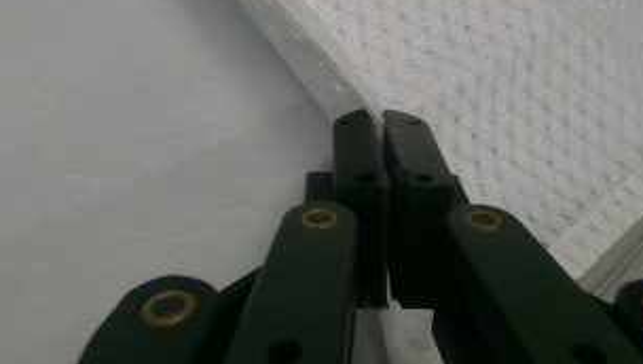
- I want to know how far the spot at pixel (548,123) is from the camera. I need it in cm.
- About 13.8 centimetres.
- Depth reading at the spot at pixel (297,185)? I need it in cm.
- About 11.1 centimetres.
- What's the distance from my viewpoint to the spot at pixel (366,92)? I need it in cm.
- About 10.5 centimetres.
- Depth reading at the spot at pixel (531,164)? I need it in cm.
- About 13.3 centimetres.
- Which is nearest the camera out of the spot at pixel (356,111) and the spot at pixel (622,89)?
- The spot at pixel (356,111).
